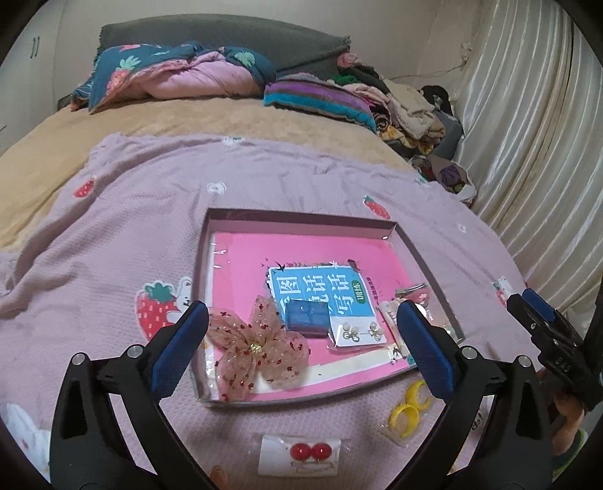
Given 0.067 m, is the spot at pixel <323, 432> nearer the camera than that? No
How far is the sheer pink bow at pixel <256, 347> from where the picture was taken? About 17.7 cm
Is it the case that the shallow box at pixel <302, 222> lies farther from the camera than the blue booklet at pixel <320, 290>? Yes
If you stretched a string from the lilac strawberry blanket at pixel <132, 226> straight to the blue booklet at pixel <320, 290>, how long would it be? About 26.0 cm
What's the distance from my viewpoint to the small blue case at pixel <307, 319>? About 21.5 cm
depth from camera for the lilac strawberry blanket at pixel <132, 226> About 24.8 cm
